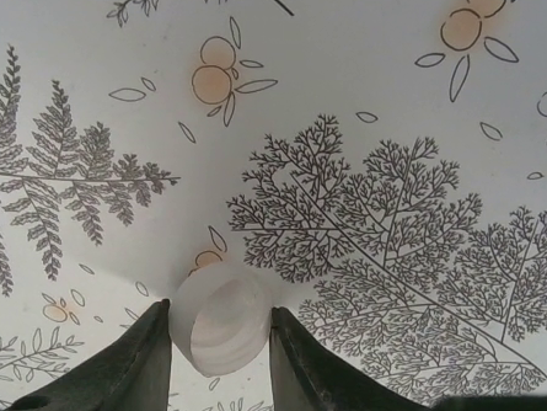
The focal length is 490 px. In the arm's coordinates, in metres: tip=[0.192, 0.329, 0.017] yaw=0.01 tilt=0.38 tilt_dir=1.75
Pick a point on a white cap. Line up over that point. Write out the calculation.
White cap: pixel (221, 319)
Spot straight below the gripper: (221, 317)
Gap right in the image ≈ 0.000 m
Gap up in the image ≈ -0.001 m
Image right, in the arm's axes = (cos(yaw), sin(yaw)) = (cos(0.01), sin(0.01)) = (1.000, 0.010)
Image up, in the arm's axes = (-sin(yaw), cos(yaw)) = (-0.010, 1.000)
Move = gap right × image right + gap up × image up = 0.000 × (1.000, 0.010) + (-0.001) × (-0.010, 1.000) = (0.000, -0.001) m
New position = tip + move = (0.192, 0.329) + (0.000, -0.001) = (0.192, 0.328) m
Length of the move = √(0.000² + (-0.001)²) = 0.001 m
Lined up before moving (within 0.02 m)? 0.001 < 0.02, so yes
